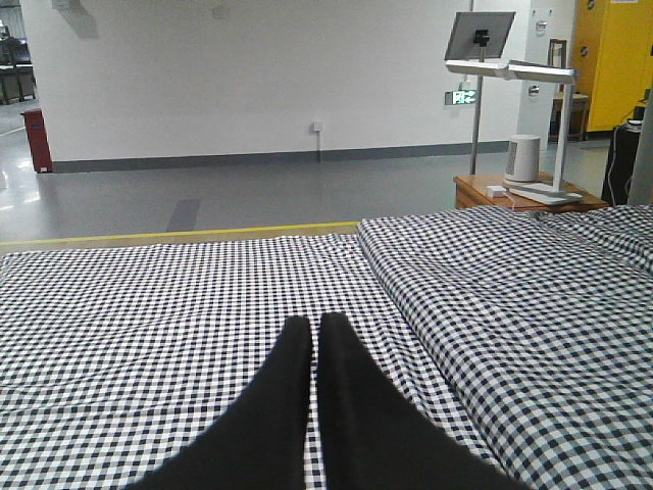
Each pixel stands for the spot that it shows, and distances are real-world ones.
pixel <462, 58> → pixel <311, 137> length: 2.54 m
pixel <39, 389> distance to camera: 0.86 m
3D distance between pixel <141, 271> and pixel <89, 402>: 0.54 m
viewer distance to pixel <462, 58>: 2.25 m
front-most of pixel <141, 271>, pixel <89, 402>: Pixel <89, 402>
